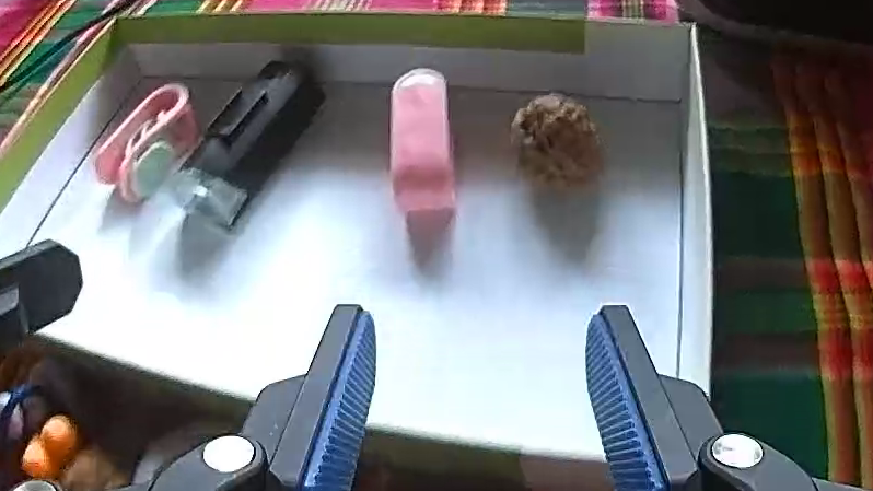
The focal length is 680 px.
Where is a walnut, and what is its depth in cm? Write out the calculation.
Location: (555, 135)
Edge pixels: (546, 94), (566, 186)
Size in the image = √((566 - 546)² + (186 - 94)²) = 94 px
Actual size ≈ 2.8 cm
Depth = focal length · actual size / size in the image = 680 · 2.8 / 94 = 20.3 cm
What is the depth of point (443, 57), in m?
0.243
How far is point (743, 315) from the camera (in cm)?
17.8
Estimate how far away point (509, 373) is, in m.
0.175
